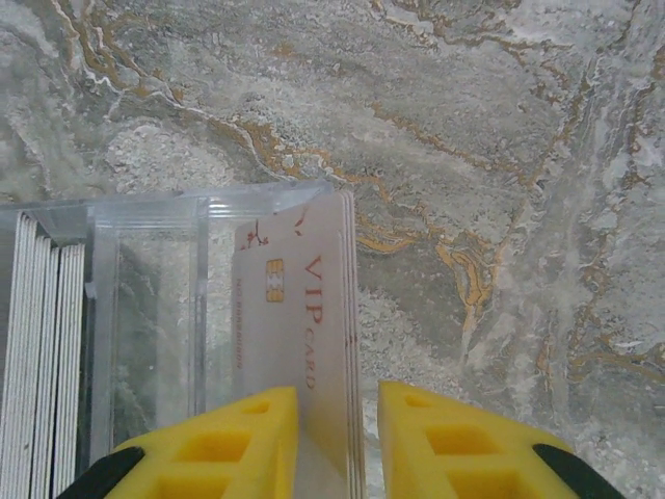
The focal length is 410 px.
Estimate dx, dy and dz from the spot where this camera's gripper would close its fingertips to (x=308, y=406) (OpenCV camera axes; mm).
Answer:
(-7, 2, 2)

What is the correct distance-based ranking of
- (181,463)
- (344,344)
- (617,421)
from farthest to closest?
(617,421) > (344,344) > (181,463)

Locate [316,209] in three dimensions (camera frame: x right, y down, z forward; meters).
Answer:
(-0.004, -0.010, 0.098)

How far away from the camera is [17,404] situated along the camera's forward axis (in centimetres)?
15.3

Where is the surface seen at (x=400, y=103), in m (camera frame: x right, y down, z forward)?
(0.028, -0.062, 0.171)

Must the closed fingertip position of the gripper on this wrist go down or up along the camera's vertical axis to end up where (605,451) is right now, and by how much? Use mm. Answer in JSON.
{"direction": "down", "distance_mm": 42}

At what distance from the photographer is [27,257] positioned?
157 millimetres

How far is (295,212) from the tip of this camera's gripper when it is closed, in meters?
0.048

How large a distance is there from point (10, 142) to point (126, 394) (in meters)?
0.114

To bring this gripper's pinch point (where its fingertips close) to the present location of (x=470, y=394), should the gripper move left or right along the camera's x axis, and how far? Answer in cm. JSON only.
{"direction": "right", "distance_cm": 5.2}

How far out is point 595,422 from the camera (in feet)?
0.511

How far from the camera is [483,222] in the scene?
165 mm

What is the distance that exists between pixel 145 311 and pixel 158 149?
6.6 centimetres

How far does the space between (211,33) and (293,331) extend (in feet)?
0.462

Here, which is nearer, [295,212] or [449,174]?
[295,212]

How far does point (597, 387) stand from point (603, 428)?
0.051ft

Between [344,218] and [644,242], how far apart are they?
14.6 cm

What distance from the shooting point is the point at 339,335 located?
0.089 m

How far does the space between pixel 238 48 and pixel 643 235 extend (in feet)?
0.612

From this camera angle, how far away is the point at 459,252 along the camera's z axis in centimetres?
16.3

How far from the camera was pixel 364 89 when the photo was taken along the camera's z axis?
171 mm

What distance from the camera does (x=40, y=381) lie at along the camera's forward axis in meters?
0.154

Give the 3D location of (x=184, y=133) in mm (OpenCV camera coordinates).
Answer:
(-62, -48, 168)

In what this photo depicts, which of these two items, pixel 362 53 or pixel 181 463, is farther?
pixel 362 53

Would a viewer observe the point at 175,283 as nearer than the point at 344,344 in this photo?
No

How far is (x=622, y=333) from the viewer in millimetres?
160

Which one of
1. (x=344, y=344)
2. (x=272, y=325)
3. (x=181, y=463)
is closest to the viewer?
(x=181, y=463)
